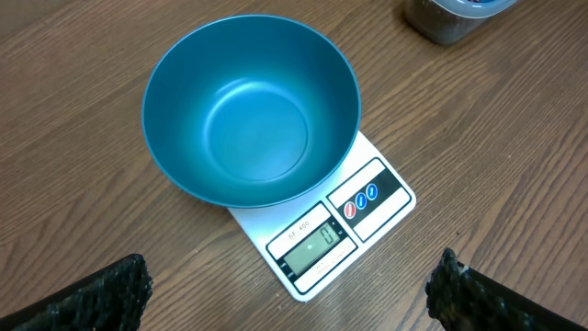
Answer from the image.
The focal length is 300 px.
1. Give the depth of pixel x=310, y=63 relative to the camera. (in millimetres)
272 millimetres.
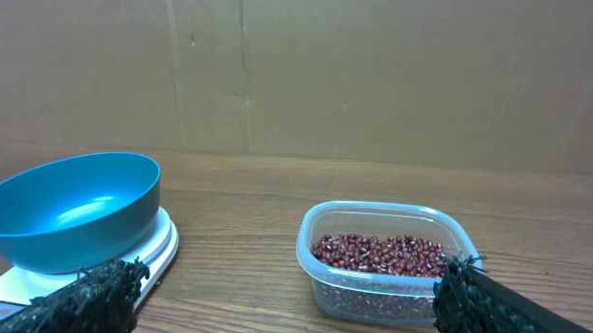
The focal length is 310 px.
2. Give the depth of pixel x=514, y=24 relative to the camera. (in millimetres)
498 millimetres.
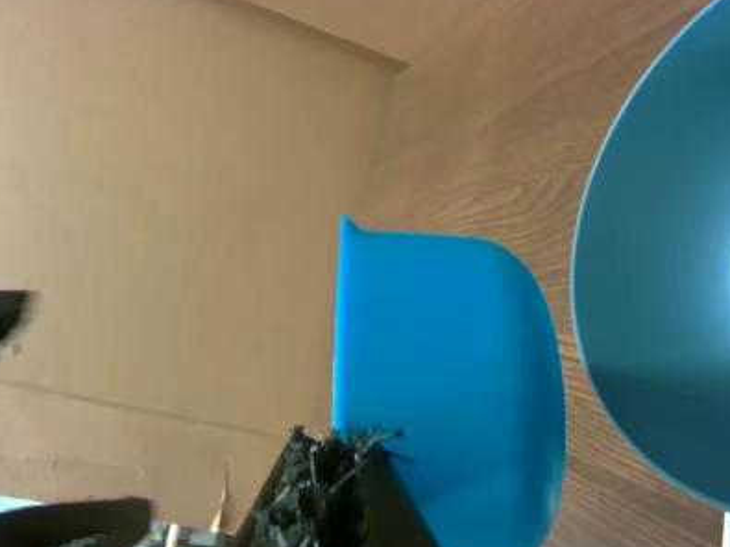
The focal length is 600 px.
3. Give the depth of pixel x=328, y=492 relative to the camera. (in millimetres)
74 millimetres.
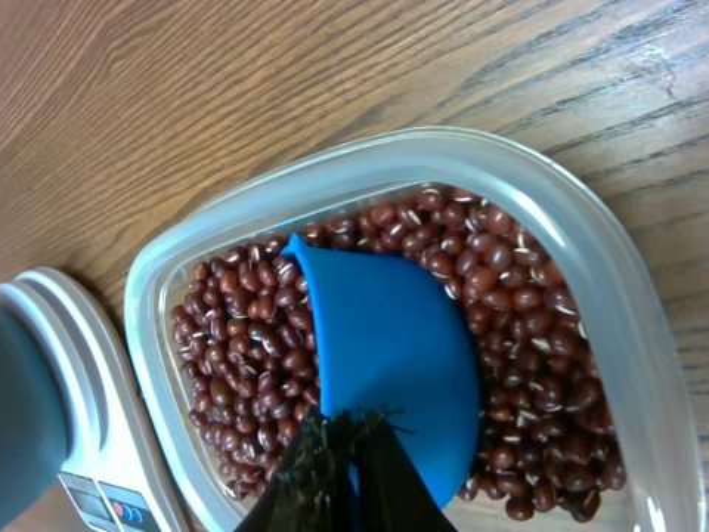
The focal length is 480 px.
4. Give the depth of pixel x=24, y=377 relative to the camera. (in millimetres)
285 millimetres.
